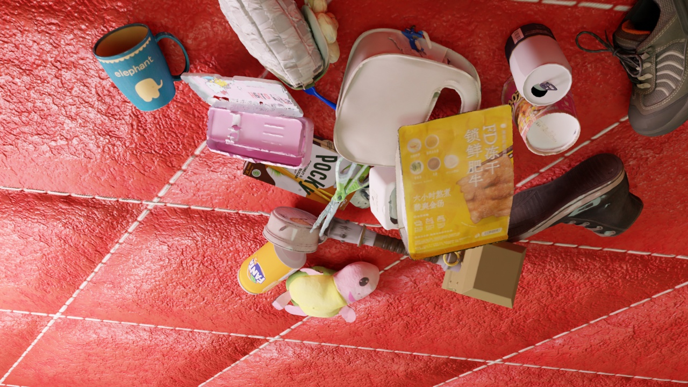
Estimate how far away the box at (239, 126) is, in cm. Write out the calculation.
Endpoints: (181, 74), (308, 163)
Physical size ~ 22.4 cm
Apparent size = sqrt((308 - 181)**2 + (163 - 74)**2) = 155 px
Focal length ~ 490 px
Depth = focal length * physical size / apparent size = 490 * 22.4 / 155 = 70.8 cm
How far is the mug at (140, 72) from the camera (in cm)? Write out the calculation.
Endpoints: (111, 31), (170, 101)
Physical size ~ 13.2 cm
Apparent size = sqrt((170 - 111)**2 + (101 - 31)**2) = 92 px
Depth = focal length * physical size / apparent size = 490 * 13.2 / 92 = 70.3 cm
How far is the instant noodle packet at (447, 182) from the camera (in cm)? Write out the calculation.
Endpoints: (457, 114), (456, 251)
Physical size ~ 20.3 cm
Apparent size = sqrt((457 - 456)**2 + (251 - 114)**2) = 137 px
Depth = focal length * physical size / apparent size = 490 * 20.3 / 137 = 72.6 cm
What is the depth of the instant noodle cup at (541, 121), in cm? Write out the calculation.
Endpoints: (501, 102), (573, 102)
Physical size ~ 10.0 cm
Apparent size = 573 - 501 = 72 px
Depth = focal length * physical size / apparent size = 490 * 10.0 / 72 = 68.1 cm
